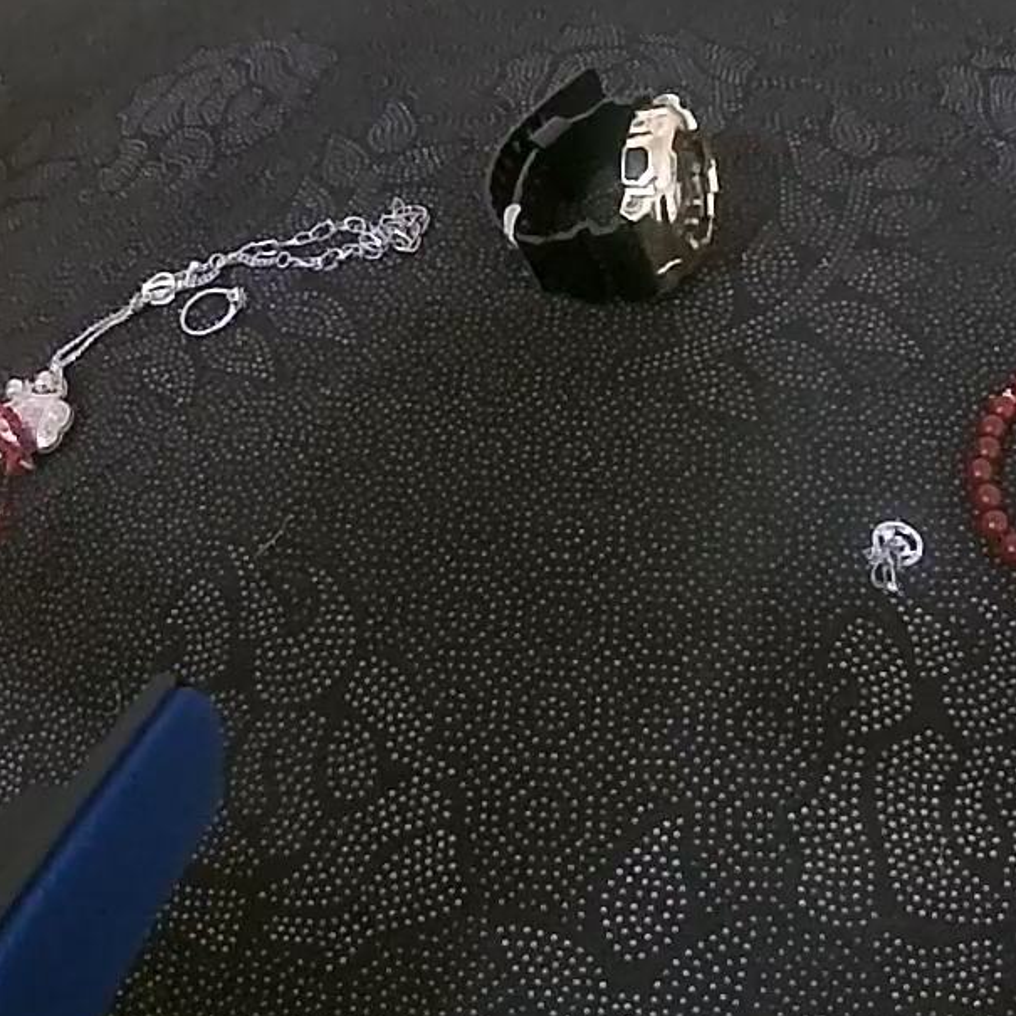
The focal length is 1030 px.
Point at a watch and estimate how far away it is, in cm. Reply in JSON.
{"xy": [598, 190], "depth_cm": 29.0}
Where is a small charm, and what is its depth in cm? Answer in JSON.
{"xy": [895, 548], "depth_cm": 25.1}
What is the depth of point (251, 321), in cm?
30.6
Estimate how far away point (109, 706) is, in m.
0.228
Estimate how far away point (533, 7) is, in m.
0.409
